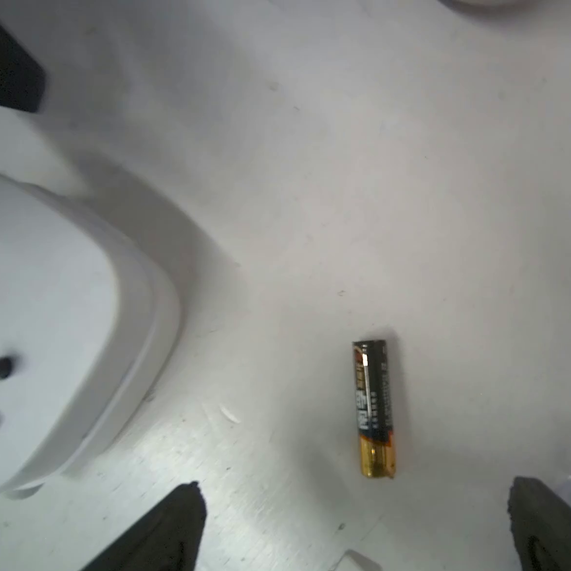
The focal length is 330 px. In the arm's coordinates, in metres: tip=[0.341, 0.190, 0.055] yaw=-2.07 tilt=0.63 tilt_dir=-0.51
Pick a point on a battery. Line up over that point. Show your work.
Battery: pixel (375, 406)
Spot straight below the gripper: (332, 449)
Offset right in the picture ≈ 0.016 m
Offset up in the picture ≈ 0.017 m
Picture right, in the arm's axes = (cos(yaw), sin(yaw)) = (cos(-2.07), sin(-2.07)) = (-0.479, -0.878)
Picture up, in the arm's axes = (-sin(yaw), cos(yaw)) = (0.878, -0.479)
Move = offset right * picture right + offset up * picture up = 0.016 * (-0.479, -0.878) + 0.017 * (0.878, -0.479) = (0.007, -0.022) m
Target = tip + move = (0.341, 0.190) + (0.007, -0.022) = (0.348, 0.168) m
Distance to move = sqrt(0.007^2 + (-0.022)^2) = 0.023 m
Already lined up (within 0.02 m)? 0.023 >= 0.02, so no
